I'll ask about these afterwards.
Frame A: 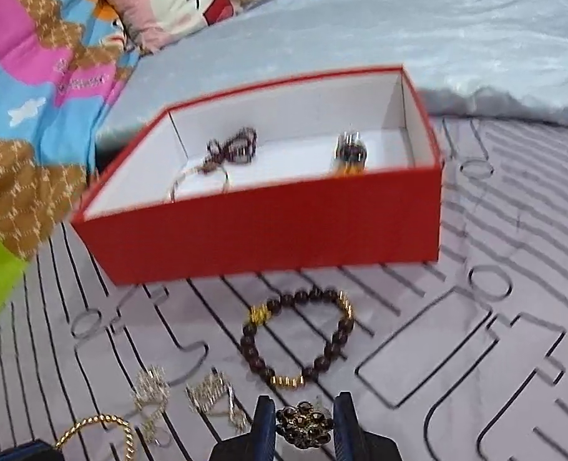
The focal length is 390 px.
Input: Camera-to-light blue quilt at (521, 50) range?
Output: 41.2 cm
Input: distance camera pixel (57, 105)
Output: 52.7 cm
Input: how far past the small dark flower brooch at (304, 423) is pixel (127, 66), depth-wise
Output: 59.1 cm
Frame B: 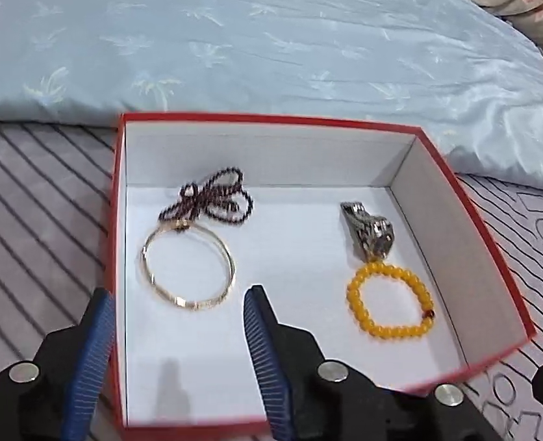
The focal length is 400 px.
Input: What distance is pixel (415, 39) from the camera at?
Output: 53.2 cm
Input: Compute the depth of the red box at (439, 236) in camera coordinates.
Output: 28.6 cm
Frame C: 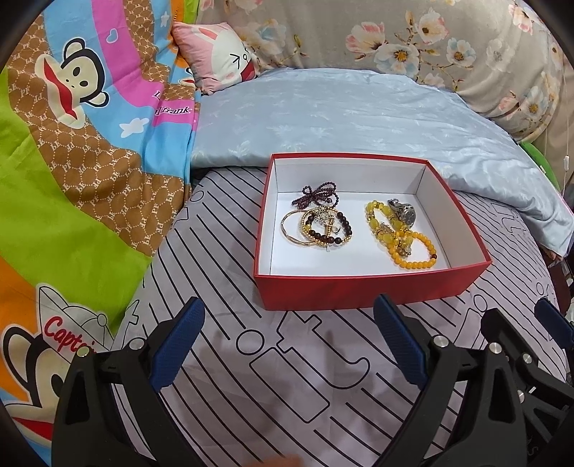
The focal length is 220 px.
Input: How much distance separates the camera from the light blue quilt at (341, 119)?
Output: 42.2 cm
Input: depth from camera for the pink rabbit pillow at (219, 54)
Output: 58.3 cm
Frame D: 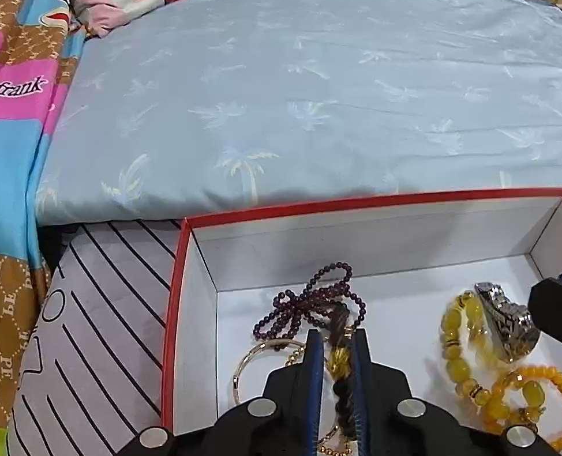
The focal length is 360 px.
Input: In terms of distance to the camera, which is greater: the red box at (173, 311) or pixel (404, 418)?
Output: the red box at (173, 311)
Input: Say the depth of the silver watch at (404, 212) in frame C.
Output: 25.3 cm
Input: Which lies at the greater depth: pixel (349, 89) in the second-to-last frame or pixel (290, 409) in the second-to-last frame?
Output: pixel (349, 89) in the second-to-last frame
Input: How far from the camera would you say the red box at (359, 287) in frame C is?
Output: 16.3 cm
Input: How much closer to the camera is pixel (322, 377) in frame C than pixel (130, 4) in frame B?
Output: 22.2 cm
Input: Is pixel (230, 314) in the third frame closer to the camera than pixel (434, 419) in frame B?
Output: no
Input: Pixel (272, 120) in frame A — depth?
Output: 36.1 cm
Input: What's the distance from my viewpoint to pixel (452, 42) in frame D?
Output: 41.7 cm
